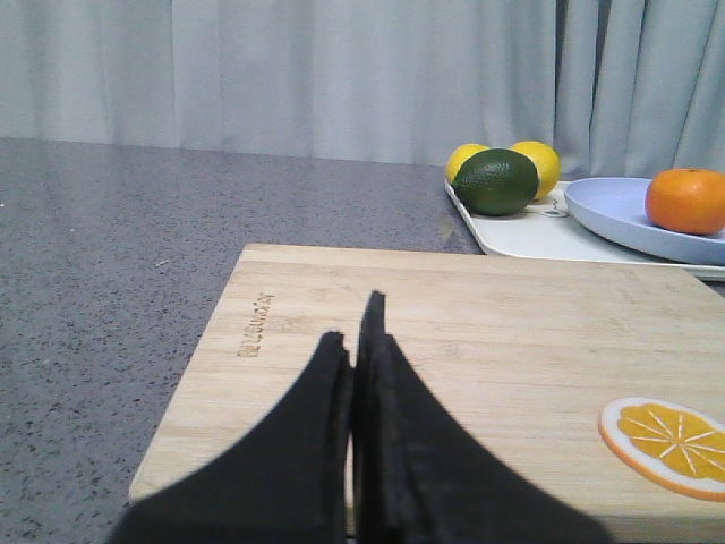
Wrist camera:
Prompt: Compare the depth of point 153,32 and point 22,400. Which is farther?
Response: point 153,32

Prompt: Give me the direct distance from point 667,368 to point 685,194. (Unit: centimeters)
Response: 27.6

Prompt: How far from the camera would you say point 650,408 is in centimeters?
Response: 24.5

Prompt: Estimate depth: point 685,194. (Unit: centimeters)
Response: 50.0

Prompt: How far back from the lens is point 249,28 in centimeters?
Response: 70.9

Prompt: Does point 111,527 lie farther from the camera than point 667,368?
Response: Nope

Prompt: Distance between point 22,400 and point 111,527 please
(Unit: centimeters)
Response: 9.0

